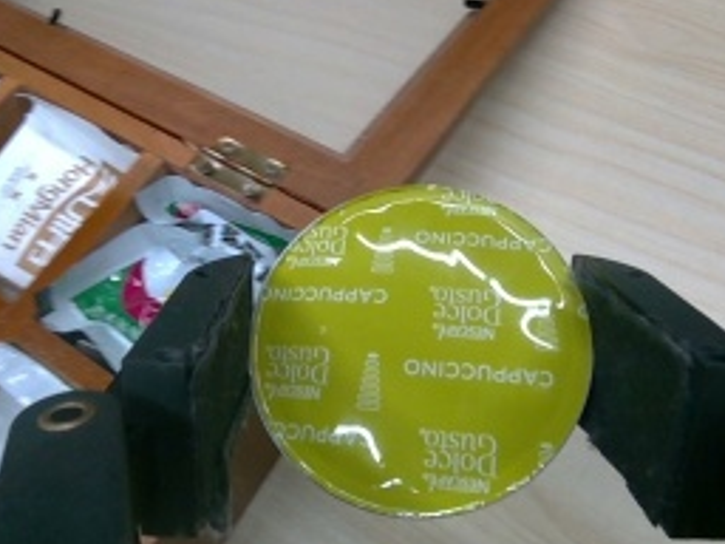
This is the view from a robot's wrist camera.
If you measured from the camera, would the capsule near <417, 347> or the surface at <346, 29> be closer?

The capsule near <417, 347>.

If you measured from the camera, would the surface at <86, 151> or the surface at <324, 276> be closer?

The surface at <324, 276>.

If you measured from the camera, would the surface at <590, 191> or the surface at <406, 358> be closer?

The surface at <406, 358>.

Please report the distance between the lens and the surface at <143, 434>. (in centimetres)

Approx. 6.9 cm.

What's the distance from my viewpoint to the surface at <179, 491>? (in centimetres)

Approx. 7.0 cm.

